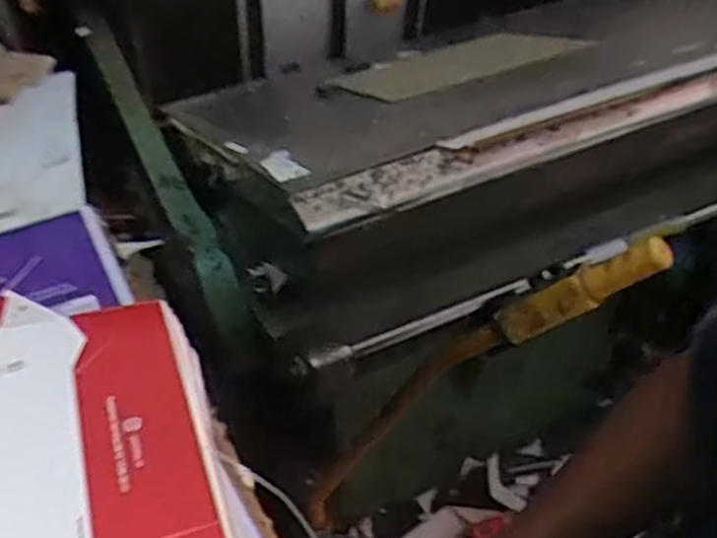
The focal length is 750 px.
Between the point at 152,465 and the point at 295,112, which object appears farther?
the point at 295,112

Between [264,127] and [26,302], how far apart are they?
431 millimetres

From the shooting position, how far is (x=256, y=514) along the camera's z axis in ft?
1.652

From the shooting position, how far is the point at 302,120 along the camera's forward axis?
3.049 ft

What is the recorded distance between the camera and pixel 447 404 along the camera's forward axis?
1.319 meters

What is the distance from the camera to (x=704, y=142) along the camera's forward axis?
3.164 feet

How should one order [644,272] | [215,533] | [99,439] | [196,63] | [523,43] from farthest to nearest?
1. [196,63]
2. [523,43]
3. [644,272]
4. [99,439]
5. [215,533]

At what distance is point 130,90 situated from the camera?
101.8cm

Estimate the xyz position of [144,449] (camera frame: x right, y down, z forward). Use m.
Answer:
(-0.127, 0.107, 0.448)

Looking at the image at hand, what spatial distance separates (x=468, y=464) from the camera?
1.364m

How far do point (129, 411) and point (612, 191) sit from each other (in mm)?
693

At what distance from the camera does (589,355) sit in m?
1.432

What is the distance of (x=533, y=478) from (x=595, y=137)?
832 mm

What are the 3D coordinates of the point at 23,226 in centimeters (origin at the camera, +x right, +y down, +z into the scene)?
(-35.3, -4.5, 79.4)

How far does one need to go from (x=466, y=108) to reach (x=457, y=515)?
748 mm

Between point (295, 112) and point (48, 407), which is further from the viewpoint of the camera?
point (295, 112)

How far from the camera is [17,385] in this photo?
48.7 cm

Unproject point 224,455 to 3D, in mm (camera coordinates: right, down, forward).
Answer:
(-97, 134, 543)

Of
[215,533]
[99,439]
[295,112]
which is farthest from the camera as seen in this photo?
[295,112]

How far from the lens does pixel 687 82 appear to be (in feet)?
2.445

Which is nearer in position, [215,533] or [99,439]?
[215,533]

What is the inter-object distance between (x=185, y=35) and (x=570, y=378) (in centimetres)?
92.6

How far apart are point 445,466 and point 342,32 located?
82.2 centimetres
